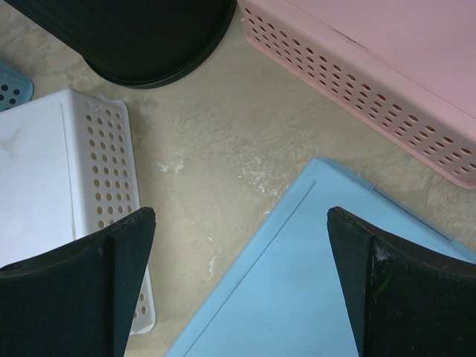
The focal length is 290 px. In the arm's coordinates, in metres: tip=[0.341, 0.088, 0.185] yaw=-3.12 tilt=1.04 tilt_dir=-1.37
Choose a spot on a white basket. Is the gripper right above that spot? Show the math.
White basket: at (68, 180)
Going straight down, the gripper lands at: (275, 215)
Error right in the picture ≈ -0.209 m
Error up in the picture ≈ 0.037 m
Picture right, in the arm's axes = (cos(yaw), sin(yaw)) = (cos(-3.12), sin(-3.12)) = (-1.000, -0.022)
Picture up, in the arm's axes = (-sin(yaw), cos(yaw)) = (0.022, -1.000)
Move = error right × picture right + error up × picture up = -0.209 × (-1.000, -0.022) + 0.037 × (0.022, -1.000) = (0.210, -0.032) m
New position = tip + move = (0.341, 0.088) + (0.210, -0.032) = (0.551, 0.056) m
Distance to move = √(0.210² + (-0.032)²) = 0.212 m
Lined up (within 0.02 m)? 0.212 ≥ 0.02, so no
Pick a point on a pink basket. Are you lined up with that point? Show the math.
Pink basket: at (394, 61)
Going straight down, the gripper lands at: (275, 215)
Error right in the picture ≈ 0.093 m
Error up in the picture ≈ 0.114 m
Picture right, in the arm's axes = (cos(yaw), sin(yaw)) = (cos(-3.12), sin(-3.12)) = (-1.000, -0.022)
Picture up, in the arm's axes = (-sin(yaw), cos(yaw)) = (0.022, -1.000)
Move = error right × picture right + error up × picture up = 0.093 × (-1.000, -0.022) + 0.114 × (0.022, -1.000) = (-0.090, -0.116) m
New position = tip + move = (0.341, 0.088) + (-0.090, -0.116) = (0.251, -0.028) m
Distance to move = √((-0.090)² + (-0.116)²) = 0.147 m
Lined up (within 0.02 m)? 0.147 ≥ 0.02, so no
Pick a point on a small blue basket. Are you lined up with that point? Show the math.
Small blue basket: at (15, 85)
Going straight down, the gripper lands at: (275, 215)
Error right in the picture ≈ -0.382 m
Error up in the picture ≈ 0.188 m
Picture right, in the arm's axes = (cos(yaw), sin(yaw)) = (cos(-3.12), sin(-3.12)) = (-1.000, -0.022)
Picture up, in the arm's axes = (-sin(yaw), cos(yaw)) = (0.022, -1.000)
Move = error right × picture right + error up × picture up = -0.382 × (-1.000, -0.022) + 0.188 × (0.022, -1.000) = (0.386, -0.180) m
New position = tip + move = (0.341, 0.088) + (0.386, -0.180) = (0.727, -0.092) m
Distance to move = √(0.386² + (-0.180)²) = 0.426 m
Lined up (within 0.02 m)? 0.426 ≥ 0.02, so no
